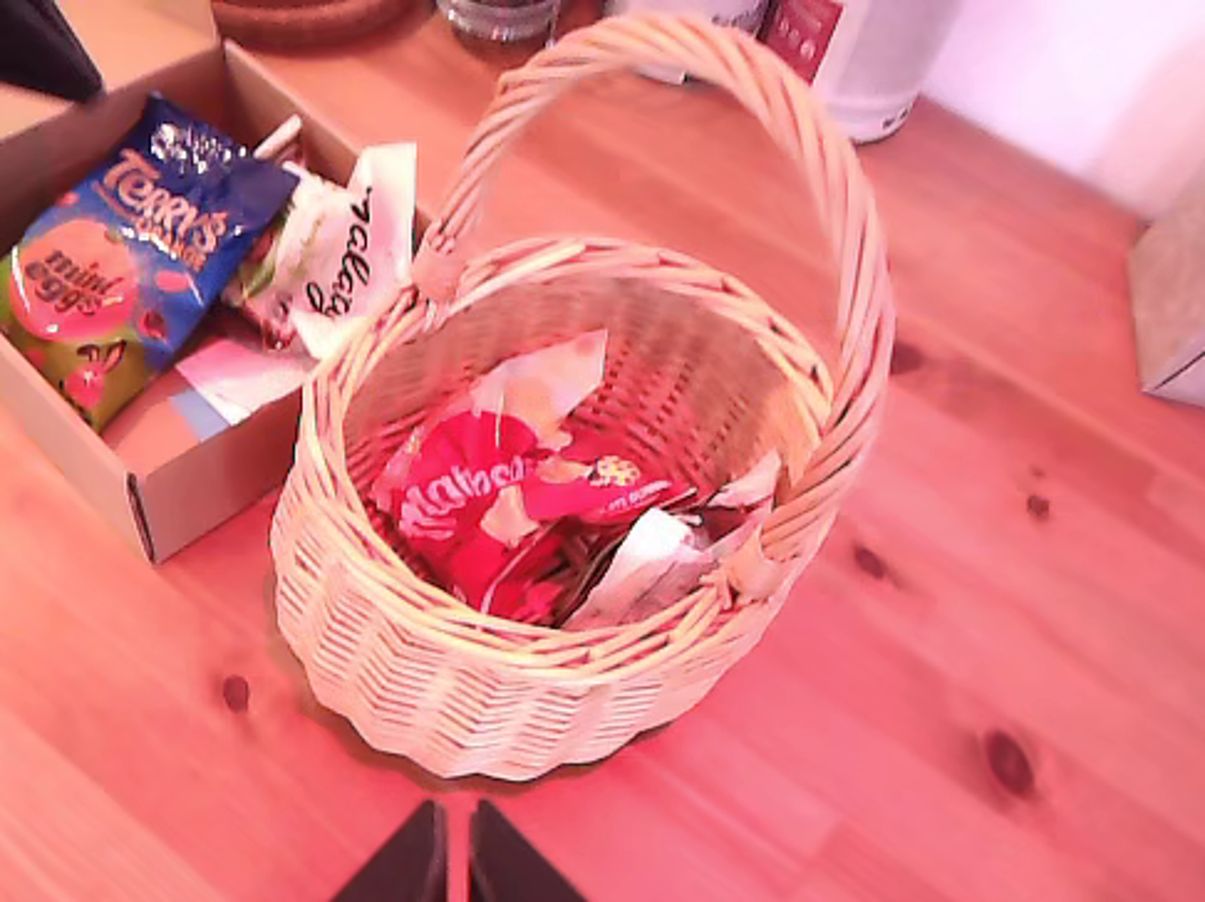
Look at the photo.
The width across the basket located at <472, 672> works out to 235 mm.
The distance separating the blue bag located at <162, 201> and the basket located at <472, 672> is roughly 324 mm.
